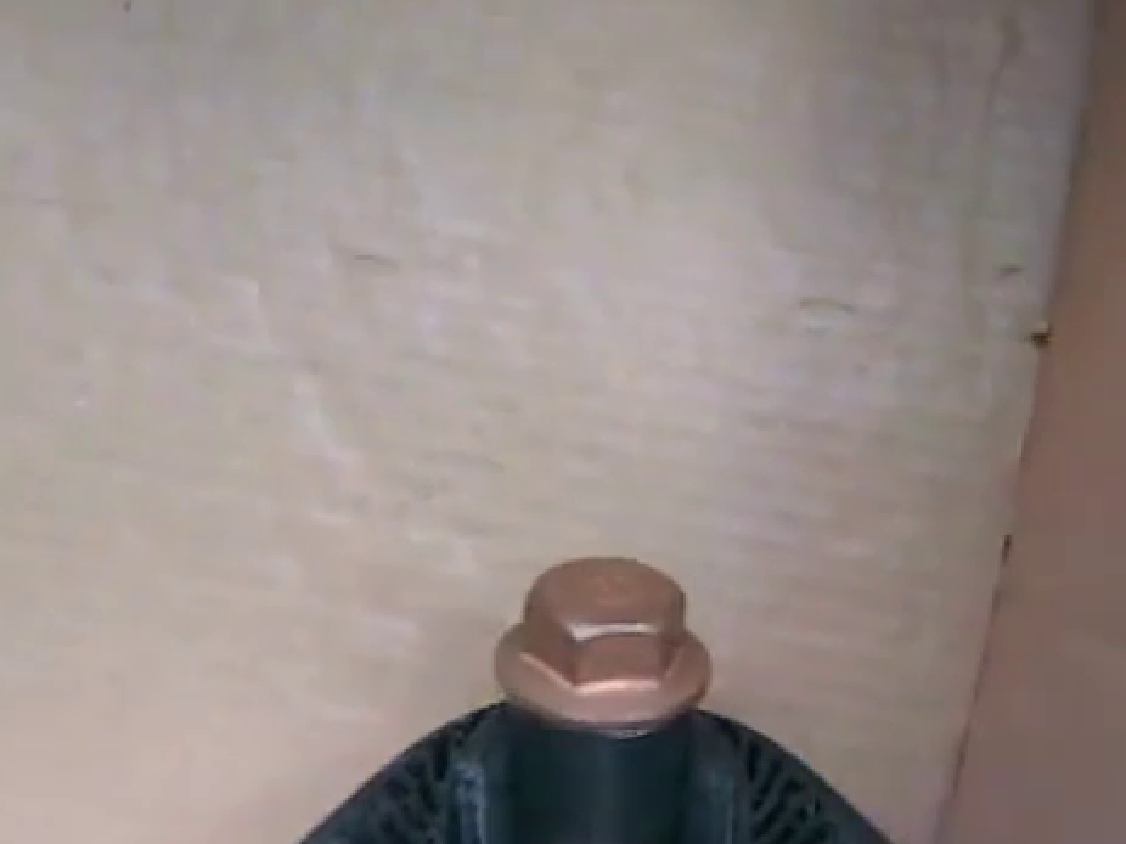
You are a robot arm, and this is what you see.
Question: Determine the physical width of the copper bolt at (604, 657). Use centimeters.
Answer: Just about 2.0 centimeters.

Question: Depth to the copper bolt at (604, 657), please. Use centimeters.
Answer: The copper bolt at (604, 657) sits about 10.7 centimeters away.

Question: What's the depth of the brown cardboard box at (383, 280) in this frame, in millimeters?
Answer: Looks like 143 millimeters.

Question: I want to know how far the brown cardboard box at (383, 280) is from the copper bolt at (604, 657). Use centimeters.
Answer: It's about 6.5 centimeters.

